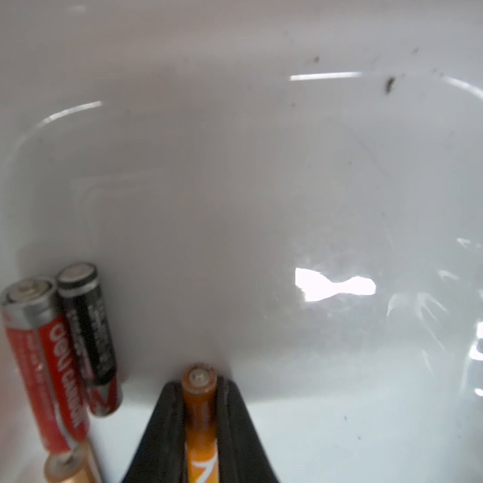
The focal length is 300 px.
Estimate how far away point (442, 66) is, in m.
0.06
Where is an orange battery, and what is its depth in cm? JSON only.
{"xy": [199, 376], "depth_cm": 8.8}
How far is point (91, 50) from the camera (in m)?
0.06
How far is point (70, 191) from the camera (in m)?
0.07
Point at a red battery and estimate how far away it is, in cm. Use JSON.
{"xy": [30, 308], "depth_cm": 7.4}
